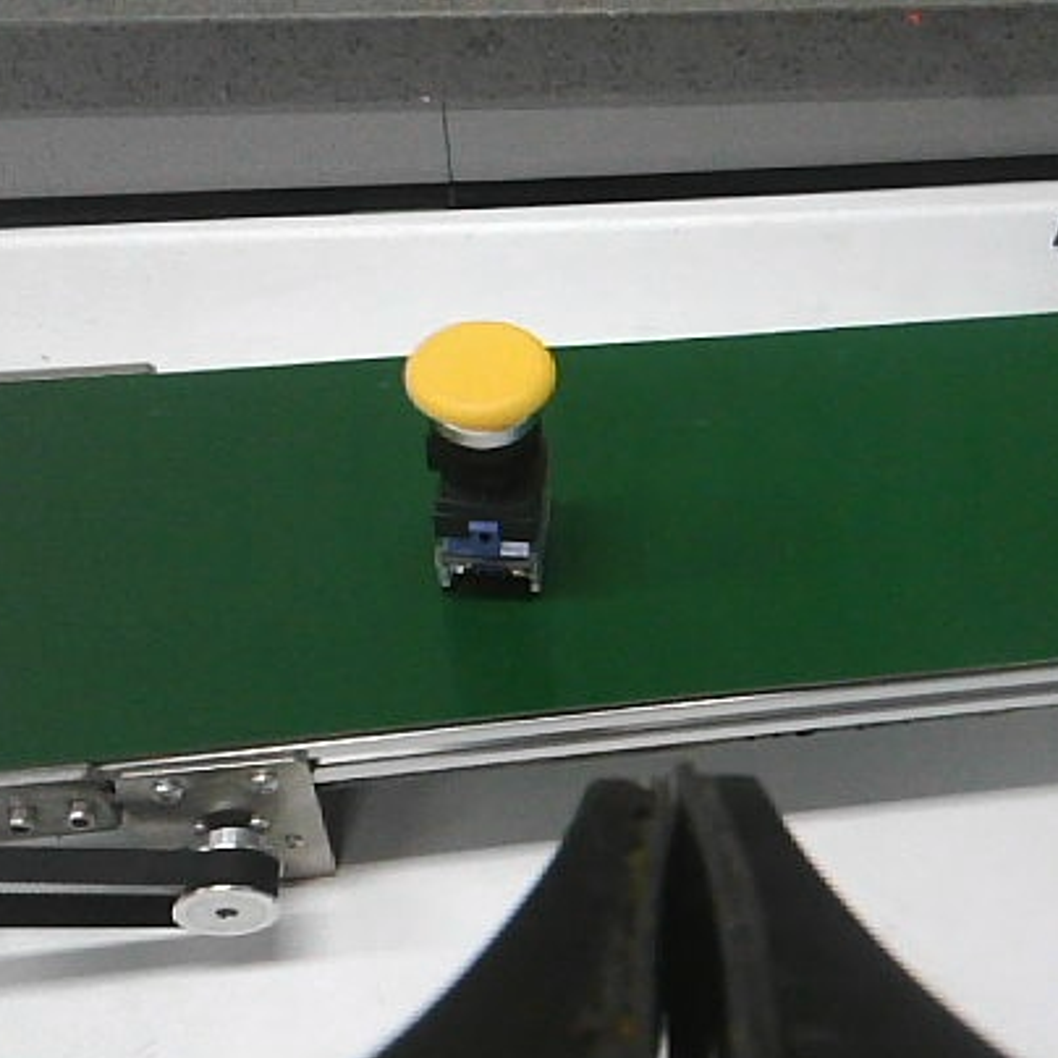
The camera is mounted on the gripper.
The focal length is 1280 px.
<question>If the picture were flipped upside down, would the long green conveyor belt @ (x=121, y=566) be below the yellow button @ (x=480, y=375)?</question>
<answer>no</answer>
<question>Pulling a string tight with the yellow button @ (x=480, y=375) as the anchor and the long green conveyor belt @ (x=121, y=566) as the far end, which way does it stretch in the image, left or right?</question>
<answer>left</answer>
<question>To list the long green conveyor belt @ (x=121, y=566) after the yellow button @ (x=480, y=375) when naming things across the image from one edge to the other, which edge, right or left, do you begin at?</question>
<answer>right</answer>
